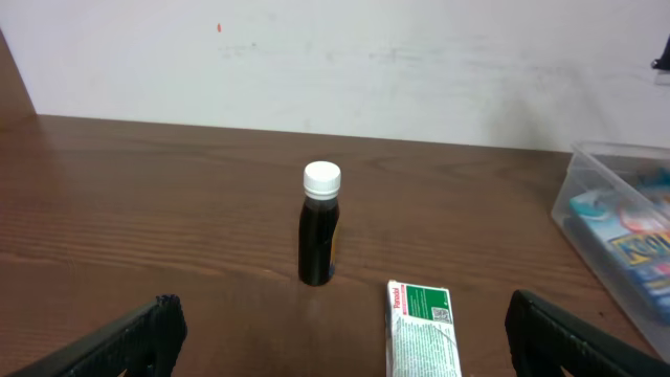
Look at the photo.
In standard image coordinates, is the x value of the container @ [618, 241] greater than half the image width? yes
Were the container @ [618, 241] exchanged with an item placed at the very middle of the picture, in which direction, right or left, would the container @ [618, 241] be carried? left
